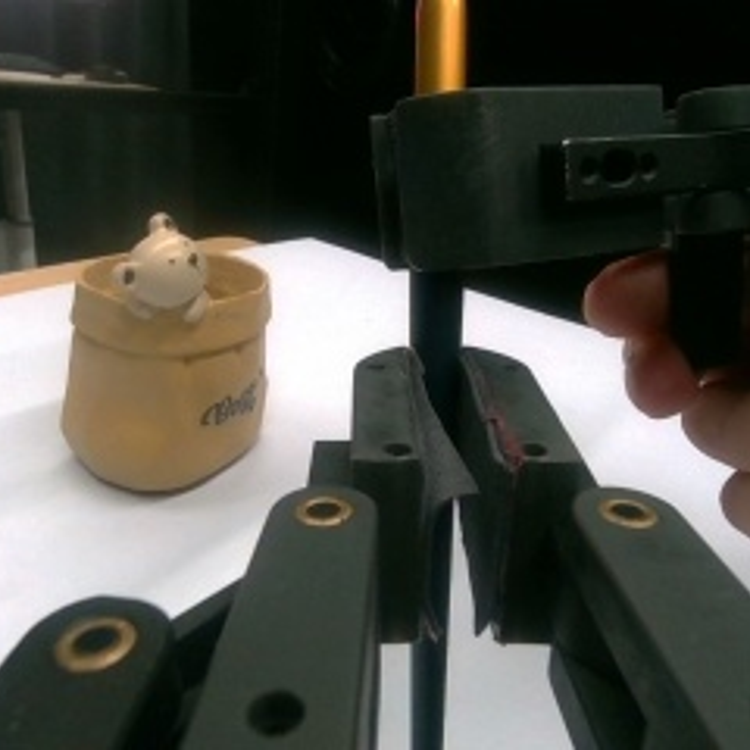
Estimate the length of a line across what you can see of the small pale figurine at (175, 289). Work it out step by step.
True span ≈ 3.2 cm
Endpoints: (136, 250), (202, 316)
Span in pixels = √((202 − 136)² + (316 − 250)²) = 93 px
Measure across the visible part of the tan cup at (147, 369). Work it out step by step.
True span ≈ 7.4 cm
Endpoints: (69, 364), (263, 377)
Span in pixels = √((263 − 69)² + (377 − 364)²) = 194 px
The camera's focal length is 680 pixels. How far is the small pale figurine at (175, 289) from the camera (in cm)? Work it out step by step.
Depth = focal length × true span ÷ span in pixels = 680 × 3.2 ÷ 93 = 23.4 cm
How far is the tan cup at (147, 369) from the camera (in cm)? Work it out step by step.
Depth = focal length × true span ÷ span in pixels = 680 × 7.4 ÷ 194 = 25.9 cm
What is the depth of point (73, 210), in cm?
191.2
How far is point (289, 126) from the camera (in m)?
1.436
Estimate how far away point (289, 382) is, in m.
0.372
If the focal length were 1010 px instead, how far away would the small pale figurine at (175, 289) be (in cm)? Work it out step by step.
Depth = focal length × true span ÷ span in pixels = 1010 × 3.2 ÷ 93 = 34.8 cm
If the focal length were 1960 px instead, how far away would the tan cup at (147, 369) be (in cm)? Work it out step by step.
Depth = focal length × true span ÷ span in pixels = 1960 × 7.4 ÷ 194 = 74.8 cm
